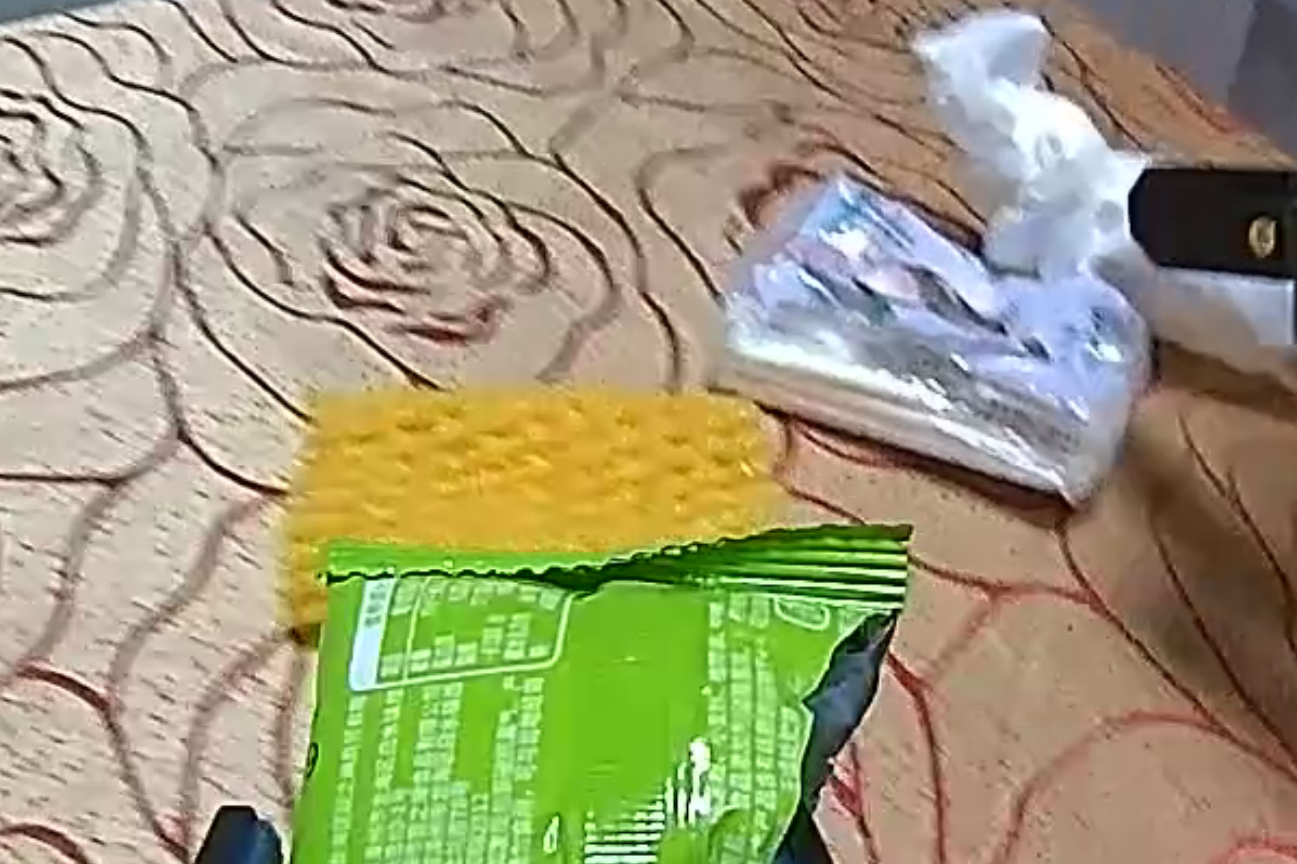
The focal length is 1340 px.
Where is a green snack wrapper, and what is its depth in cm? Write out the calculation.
Pixel: (566, 765)
Opposite edges: (297, 809), (814, 793)
Span in pixels = √((814 - 297)² + (809 - 793)²) = 517 px
True span ≈ 4.7 cm
Depth = focal length × true span / span in pixels = 1340 × 4.7 / 517 = 12.2 cm
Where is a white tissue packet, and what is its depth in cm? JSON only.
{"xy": [867, 325], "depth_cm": 22.8}
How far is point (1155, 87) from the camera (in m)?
0.357
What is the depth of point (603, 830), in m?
0.112
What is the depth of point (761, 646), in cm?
12.3
